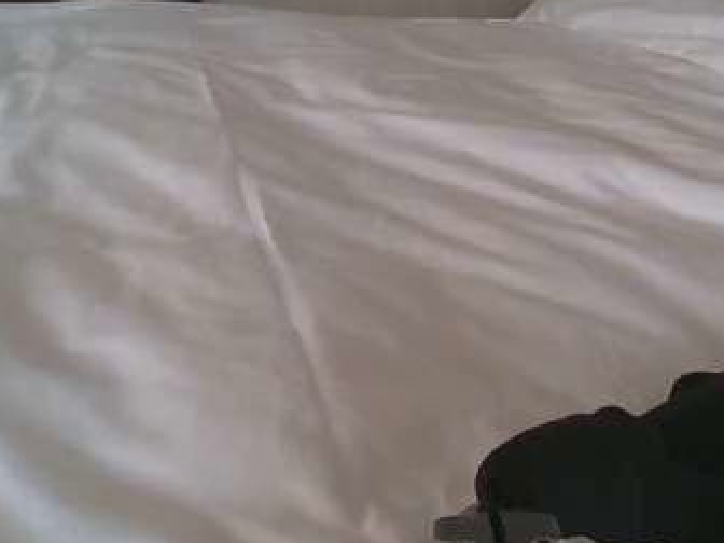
| estimated depth of the spot at (11,382) | 435 mm |
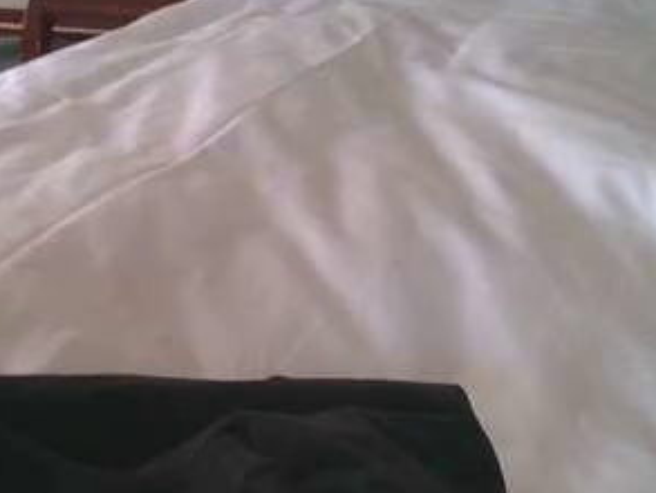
| estimated depth of the spot at (294,451) | 289 mm |
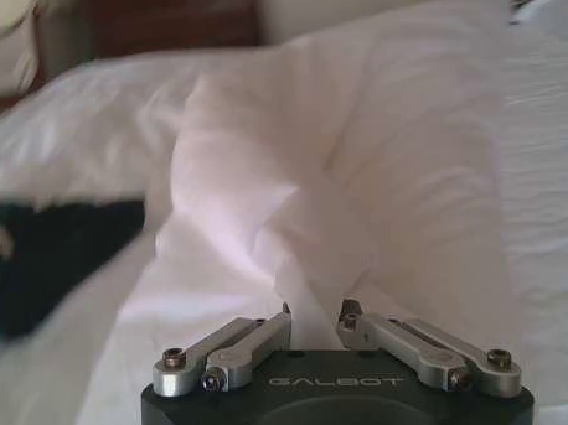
| estimated depth of the spot at (4,136) | 1183 mm |
